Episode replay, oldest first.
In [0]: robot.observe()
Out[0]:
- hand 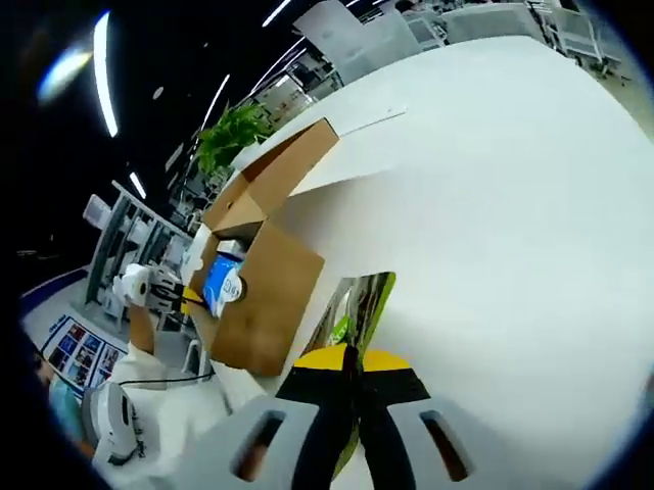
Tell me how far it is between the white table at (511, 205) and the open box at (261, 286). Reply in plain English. approx 0.24 meters
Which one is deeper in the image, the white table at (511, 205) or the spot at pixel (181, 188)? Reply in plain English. It would be the spot at pixel (181, 188).
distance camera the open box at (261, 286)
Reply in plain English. Somewhere near 0.20 meters.
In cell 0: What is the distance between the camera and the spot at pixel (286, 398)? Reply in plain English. The spot at pixel (286, 398) sits about 0.06 meters away.
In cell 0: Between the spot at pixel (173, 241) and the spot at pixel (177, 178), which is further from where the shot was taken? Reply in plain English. The spot at pixel (177, 178), by depth.
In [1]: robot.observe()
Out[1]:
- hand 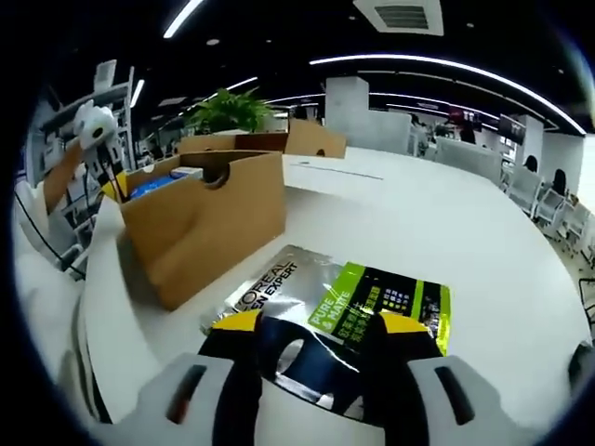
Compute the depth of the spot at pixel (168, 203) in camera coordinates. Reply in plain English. Approximately 0.10 meters.
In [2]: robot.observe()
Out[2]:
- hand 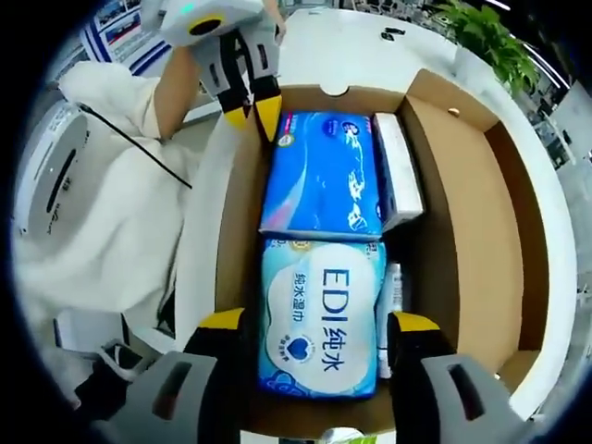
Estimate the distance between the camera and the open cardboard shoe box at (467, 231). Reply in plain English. Depth: 0.11 meters.
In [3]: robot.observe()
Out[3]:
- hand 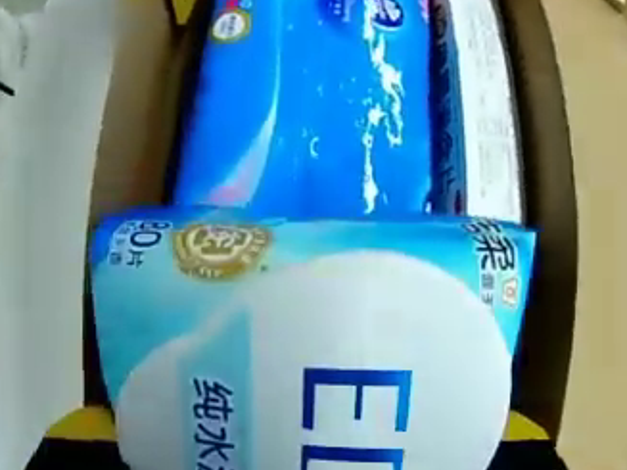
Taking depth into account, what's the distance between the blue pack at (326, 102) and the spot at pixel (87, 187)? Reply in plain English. I'd say 0.13 meters.
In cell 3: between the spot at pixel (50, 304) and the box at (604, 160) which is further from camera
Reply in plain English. The more distant is the spot at pixel (50, 304).
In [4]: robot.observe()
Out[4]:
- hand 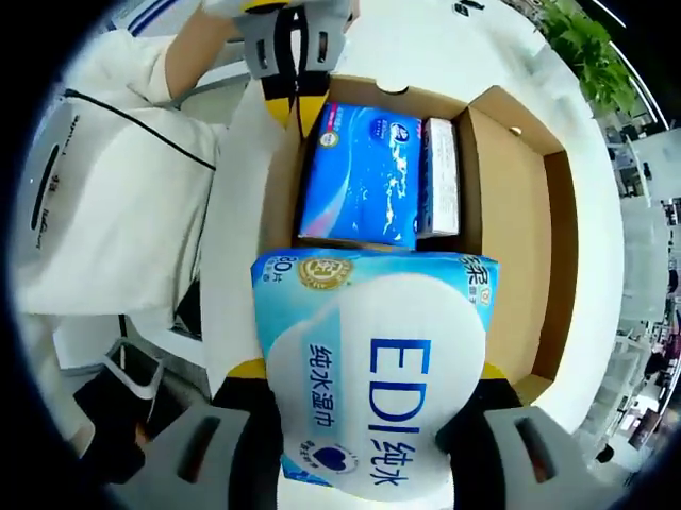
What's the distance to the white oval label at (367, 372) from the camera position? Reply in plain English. Roughly 0.06 meters from the viewpoint.
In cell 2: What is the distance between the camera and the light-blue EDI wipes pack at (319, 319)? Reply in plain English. Roughly 0.12 meters.
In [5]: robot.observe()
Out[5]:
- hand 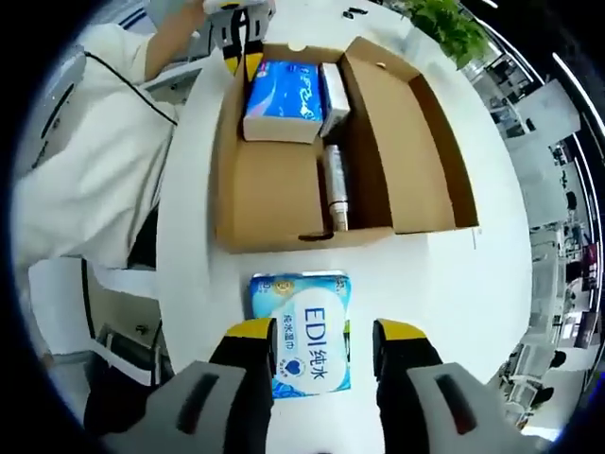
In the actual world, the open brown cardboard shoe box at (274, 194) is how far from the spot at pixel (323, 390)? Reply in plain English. Roughly 0.23 meters in a straight line.
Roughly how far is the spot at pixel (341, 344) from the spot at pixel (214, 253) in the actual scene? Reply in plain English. Straight line: 0.18 meters.
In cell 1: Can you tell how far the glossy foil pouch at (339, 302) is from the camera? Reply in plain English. It's 0.13 meters away.
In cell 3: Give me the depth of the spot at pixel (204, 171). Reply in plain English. It's roughly 0.14 meters from the lens.
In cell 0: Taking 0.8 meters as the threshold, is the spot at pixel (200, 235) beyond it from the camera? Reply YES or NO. YES
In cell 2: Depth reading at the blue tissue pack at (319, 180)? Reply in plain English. Approximately 0.16 meters.
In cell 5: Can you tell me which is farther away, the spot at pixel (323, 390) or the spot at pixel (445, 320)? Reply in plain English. The spot at pixel (445, 320) is further.
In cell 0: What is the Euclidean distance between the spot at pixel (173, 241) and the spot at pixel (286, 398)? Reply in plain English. That's roughly 2.77 meters.
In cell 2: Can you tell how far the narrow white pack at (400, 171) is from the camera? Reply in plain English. It's roughly 0.15 meters from the lens.
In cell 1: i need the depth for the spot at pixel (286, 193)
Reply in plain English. 0.34 meters or so.
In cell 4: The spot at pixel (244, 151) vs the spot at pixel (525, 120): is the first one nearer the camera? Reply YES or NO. NO
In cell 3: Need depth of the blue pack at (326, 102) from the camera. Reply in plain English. Approximately 0.14 meters.
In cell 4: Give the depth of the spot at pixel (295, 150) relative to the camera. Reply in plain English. About 0.17 meters from the camera.
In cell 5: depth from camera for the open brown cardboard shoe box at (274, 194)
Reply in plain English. About 0.24 meters.
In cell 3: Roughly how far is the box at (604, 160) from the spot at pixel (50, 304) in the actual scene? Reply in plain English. Best guess: 0.27 meters.
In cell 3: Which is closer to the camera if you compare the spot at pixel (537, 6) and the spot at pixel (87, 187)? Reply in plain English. The spot at pixel (537, 6).
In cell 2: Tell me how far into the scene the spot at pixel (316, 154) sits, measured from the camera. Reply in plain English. I'd estimate 0.16 meters.
